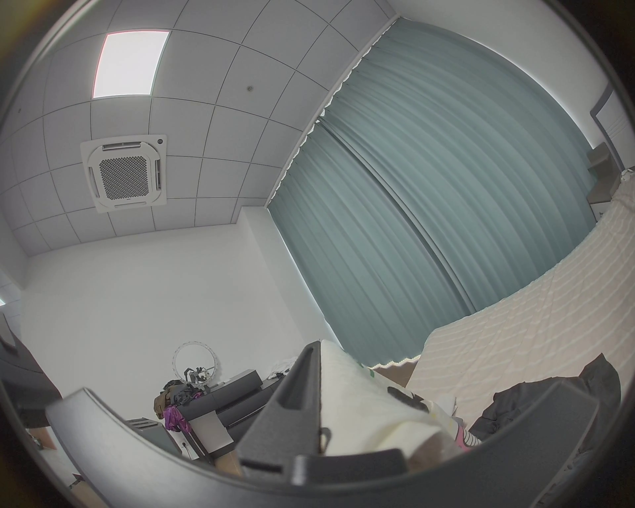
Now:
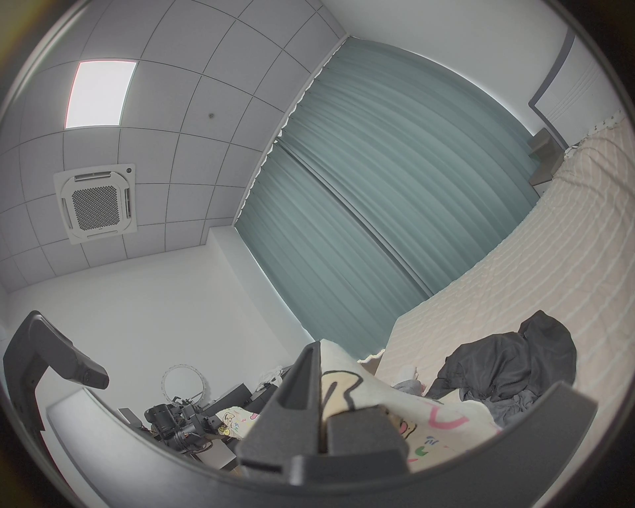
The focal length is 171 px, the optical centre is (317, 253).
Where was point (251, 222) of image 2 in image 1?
[285, 204]
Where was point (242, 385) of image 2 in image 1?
[254, 372]
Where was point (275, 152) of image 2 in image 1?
[316, 133]
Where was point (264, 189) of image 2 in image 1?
[301, 170]
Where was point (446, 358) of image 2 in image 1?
[495, 395]
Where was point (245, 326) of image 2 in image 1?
[266, 311]
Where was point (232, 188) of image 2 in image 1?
[267, 167]
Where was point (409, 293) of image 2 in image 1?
[449, 304]
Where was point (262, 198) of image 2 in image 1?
[299, 180]
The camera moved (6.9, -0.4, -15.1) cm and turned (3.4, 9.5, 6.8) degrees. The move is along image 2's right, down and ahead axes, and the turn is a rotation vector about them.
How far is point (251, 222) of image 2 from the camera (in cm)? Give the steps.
In image 1: (285, 204)
Lens distortion: small
Without the rotation = (285, 204) rotated by (-3.4, -9.5, -6.8) degrees = (250, 219)
Disparity in y = 219 - 222 = -3 px, too small to triangulate
Depth by eye ≈ 256.9 cm
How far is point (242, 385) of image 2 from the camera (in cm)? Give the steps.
In image 1: (254, 372)
Lens distortion: too large to triangulate
Depth by eye ≈ 140.0 cm
